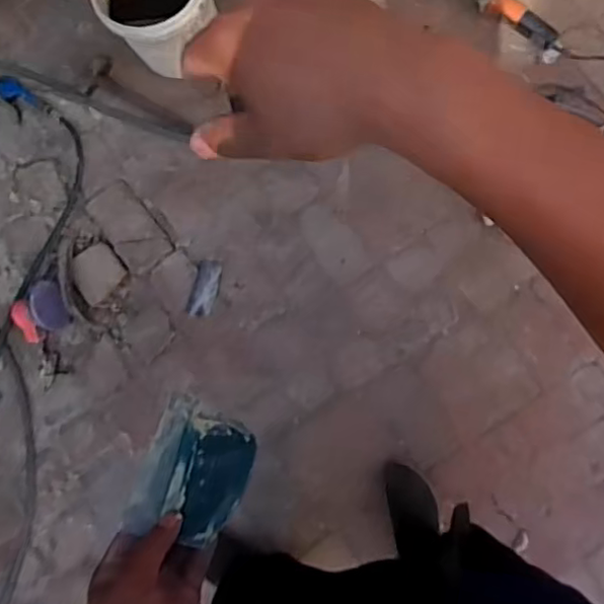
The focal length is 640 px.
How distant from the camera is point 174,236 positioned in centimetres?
165.7

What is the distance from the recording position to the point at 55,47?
1766 mm

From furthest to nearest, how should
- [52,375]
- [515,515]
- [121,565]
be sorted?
[52,375], [515,515], [121,565]

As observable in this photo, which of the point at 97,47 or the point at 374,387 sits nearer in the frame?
the point at 374,387

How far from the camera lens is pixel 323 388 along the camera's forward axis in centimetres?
153.9

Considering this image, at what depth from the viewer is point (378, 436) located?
151.2 centimetres

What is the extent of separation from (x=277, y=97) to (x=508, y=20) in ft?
4.916

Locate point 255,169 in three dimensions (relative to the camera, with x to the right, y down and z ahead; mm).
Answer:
(-107, -329, 1586)

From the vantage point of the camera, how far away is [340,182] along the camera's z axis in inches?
62.28

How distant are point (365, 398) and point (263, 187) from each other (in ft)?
1.865

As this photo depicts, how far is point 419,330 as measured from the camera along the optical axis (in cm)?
152.9

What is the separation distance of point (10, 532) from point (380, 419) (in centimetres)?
90.4

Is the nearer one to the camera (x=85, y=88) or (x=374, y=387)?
(x=374, y=387)

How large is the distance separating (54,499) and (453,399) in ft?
3.123

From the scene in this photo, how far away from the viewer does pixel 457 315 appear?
151.5 centimetres

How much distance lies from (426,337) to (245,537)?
0.605m

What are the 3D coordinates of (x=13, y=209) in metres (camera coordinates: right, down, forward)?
(-0.726, -0.244, 1.747)

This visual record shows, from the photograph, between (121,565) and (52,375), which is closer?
(121,565)

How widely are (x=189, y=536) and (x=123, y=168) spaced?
1.321 metres

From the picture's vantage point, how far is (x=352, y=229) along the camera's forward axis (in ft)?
5.187

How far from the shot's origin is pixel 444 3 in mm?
1622

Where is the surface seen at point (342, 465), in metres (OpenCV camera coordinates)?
(0.101, 0.378, 1.523)

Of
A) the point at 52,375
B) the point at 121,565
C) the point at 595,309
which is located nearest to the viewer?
the point at 595,309
